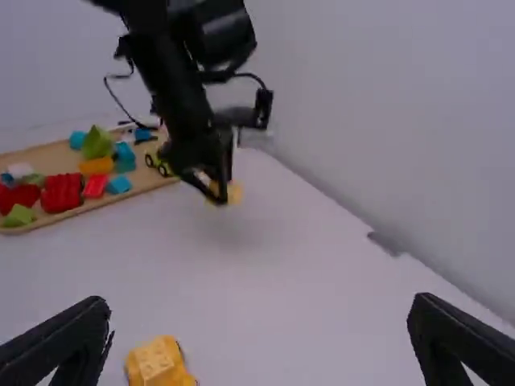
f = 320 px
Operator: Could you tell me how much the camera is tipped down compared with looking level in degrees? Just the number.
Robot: 36
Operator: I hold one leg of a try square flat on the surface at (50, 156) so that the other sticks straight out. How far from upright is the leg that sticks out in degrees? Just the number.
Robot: 1
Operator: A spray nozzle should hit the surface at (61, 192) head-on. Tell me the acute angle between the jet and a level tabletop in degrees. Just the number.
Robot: 85
